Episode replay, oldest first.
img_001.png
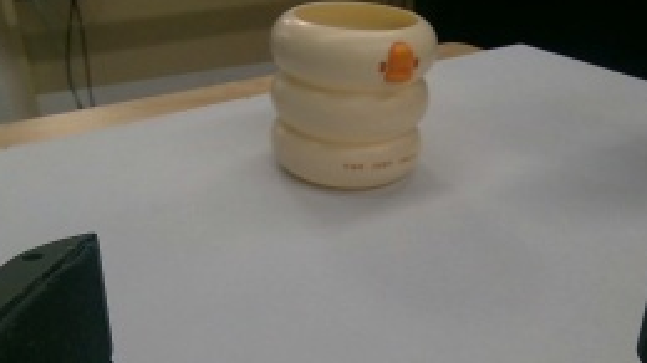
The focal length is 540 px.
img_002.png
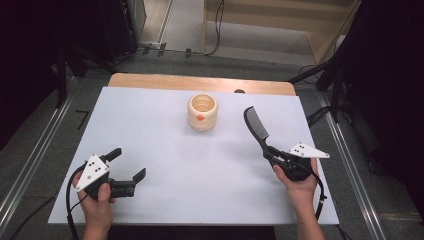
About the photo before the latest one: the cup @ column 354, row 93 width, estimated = 9.6 centimeters
